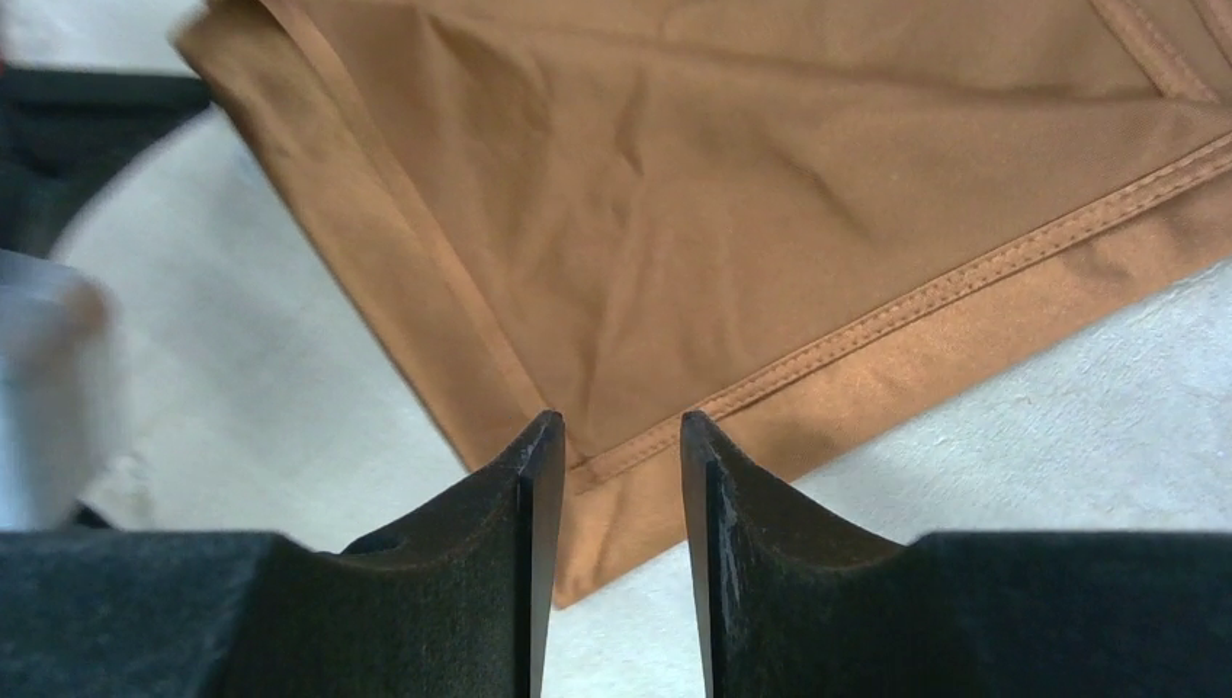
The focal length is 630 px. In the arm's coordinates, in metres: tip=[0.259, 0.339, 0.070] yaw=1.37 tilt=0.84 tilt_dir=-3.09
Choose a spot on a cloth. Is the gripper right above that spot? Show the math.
Cloth: at (759, 211)
Where the gripper would land: (670, 390)
Offset right in the picture ≈ 0.027 m
Offset up in the picture ≈ 0.056 m
Picture right, in the arm's axes = (cos(yaw), sin(yaw)) = (cos(1.37), sin(1.37)) = (0.199, 0.980)
Picture up, in the arm's axes = (-sin(yaw), cos(yaw)) = (-0.980, 0.199)
Move = offset right · picture right + offset up · picture up = 0.027 · (0.199, 0.980) + 0.056 · (-0.980, 0.199) = (-0.050, 0.038) m
Target = tip + move = (0.259, 0.339) + (-0.050, 0.038) = (0.209, 0.377) m
Distance to move = √((-0.050)² + 0.038²) = 0.063 m
Lined up (within 0.02 m)? 0.063 ≥ 0.02, so no
